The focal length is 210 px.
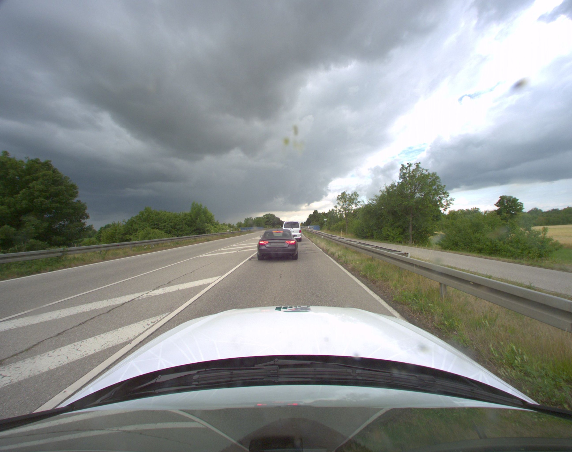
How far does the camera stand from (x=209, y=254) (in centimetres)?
1207

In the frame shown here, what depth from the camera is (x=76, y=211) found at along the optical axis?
732 inches

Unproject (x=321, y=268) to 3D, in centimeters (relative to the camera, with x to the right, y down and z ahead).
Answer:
(110, 153, 752)

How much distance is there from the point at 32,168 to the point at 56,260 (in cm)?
1436

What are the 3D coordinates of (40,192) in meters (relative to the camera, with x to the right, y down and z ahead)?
(-19.01, -2.42, 16.32)

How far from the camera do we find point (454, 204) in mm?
14344

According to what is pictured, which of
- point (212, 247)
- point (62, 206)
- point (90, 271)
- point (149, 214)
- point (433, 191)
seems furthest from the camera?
point (149, 214)

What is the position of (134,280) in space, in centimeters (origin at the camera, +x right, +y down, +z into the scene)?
(-465, 164, 640)

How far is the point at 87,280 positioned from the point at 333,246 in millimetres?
10939

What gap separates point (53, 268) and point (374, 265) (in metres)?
11.7

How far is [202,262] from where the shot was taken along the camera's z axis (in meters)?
9.29

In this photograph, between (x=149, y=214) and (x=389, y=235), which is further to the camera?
(x=149, y=214)

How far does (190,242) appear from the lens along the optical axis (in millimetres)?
20276

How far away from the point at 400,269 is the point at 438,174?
12.5m

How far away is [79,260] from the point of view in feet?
30.9

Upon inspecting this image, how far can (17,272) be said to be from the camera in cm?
709

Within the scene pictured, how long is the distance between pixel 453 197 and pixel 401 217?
3.77 m

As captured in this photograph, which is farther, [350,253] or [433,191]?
[433,191]

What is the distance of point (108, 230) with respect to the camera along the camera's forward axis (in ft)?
132

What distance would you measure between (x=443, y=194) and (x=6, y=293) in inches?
793

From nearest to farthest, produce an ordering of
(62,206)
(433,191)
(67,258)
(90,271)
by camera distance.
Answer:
(90,271)
(67,258)
(433,191)
(62,206)

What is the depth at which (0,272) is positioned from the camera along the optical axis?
22.8ft
